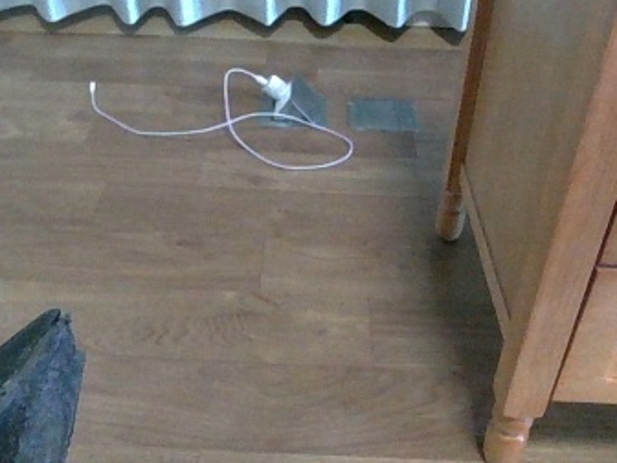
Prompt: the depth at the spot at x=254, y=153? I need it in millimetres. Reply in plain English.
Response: About 1192 millimetres.

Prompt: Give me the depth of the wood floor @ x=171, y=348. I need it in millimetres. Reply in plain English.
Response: Somewhere near 833 millimetres.

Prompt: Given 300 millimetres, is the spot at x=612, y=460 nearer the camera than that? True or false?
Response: false

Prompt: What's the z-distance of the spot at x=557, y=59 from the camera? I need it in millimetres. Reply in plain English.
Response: Roughly 535 millimetres from the viewpoint.

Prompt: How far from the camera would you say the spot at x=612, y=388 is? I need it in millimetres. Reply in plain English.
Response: Its depth is about 625 millimetres.

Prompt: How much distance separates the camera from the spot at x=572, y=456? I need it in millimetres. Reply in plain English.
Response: Estimated at 735 millimetres.

